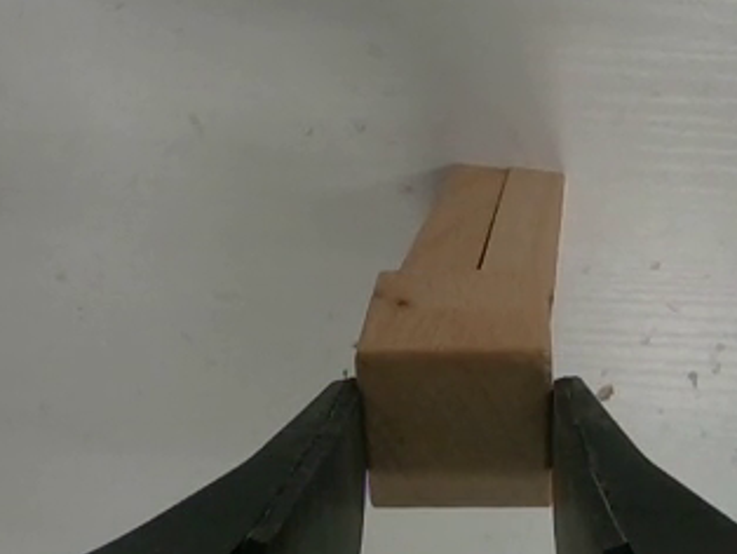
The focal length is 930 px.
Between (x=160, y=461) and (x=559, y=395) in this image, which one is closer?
(x=559, y=395)

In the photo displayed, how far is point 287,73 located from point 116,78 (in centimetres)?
4.5

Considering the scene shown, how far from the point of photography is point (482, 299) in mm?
151

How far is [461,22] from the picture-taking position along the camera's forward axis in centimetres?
22.2

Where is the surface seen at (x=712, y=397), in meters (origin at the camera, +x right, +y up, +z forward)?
(0.095, -0.033, 0.246)

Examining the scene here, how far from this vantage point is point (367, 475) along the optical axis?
15.0 centimetres

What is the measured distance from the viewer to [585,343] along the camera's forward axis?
248 millimetres

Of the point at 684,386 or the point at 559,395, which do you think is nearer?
the point at 559,395

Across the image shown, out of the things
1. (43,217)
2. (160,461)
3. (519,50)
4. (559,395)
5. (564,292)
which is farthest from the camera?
(160,461)

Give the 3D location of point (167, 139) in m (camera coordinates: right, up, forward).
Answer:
(-0.052, 0.036, 0.252)

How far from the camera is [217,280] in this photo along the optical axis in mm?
265

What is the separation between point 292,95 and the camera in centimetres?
23.9

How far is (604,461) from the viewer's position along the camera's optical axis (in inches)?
3.99

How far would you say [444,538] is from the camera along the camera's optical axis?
0.284 meters

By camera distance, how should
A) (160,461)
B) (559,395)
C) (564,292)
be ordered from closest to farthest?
(559,395)
(564,292)
(160,461)

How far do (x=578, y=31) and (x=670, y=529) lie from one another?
6.28 inches

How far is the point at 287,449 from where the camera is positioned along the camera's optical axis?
0.369 feet

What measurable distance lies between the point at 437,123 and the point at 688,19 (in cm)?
6.6

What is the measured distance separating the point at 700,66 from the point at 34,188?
179mm

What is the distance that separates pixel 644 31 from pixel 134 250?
0.488 ft

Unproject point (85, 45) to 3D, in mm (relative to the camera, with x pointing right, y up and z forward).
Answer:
(-71, 59, 246)

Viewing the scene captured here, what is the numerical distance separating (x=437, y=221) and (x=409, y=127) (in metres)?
0.047

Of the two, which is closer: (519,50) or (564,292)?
(519,50)
